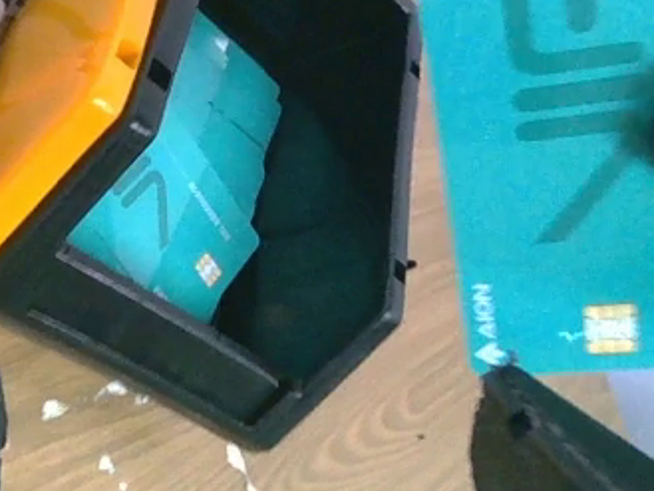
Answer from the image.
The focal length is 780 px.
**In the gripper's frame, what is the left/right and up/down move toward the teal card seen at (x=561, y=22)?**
You'd move 5.0 cm to the right and 3.7 cm up.

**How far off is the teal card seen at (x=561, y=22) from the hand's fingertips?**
7.6 cm away.

